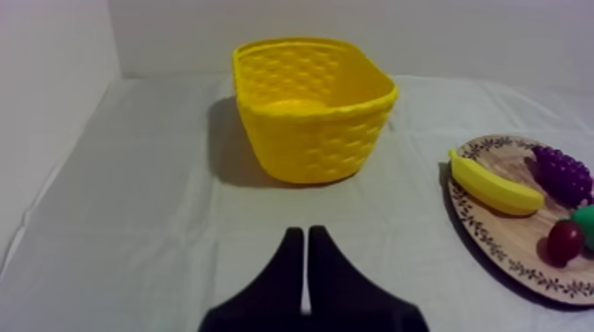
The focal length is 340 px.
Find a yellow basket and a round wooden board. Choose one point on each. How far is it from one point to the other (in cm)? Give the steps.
Yellow basket: at (316, 94), depth ≈ 56.8 cm
Round wooden board: at (510, 237), depth ≈ 35.1 cm
Gap in the image plane ≈ 30.7 cm
Depth gap = 56.8 − 35.1 = 21.7 cm
Distance = √(gap in the image plane² + depth gap²) = √(30.7² + 21.7²) = 37.6 cm
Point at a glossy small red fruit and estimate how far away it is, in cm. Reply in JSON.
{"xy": [566, 235], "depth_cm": 30.0}
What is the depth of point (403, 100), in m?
0.602
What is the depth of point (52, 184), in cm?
40.7
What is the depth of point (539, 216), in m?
0.375
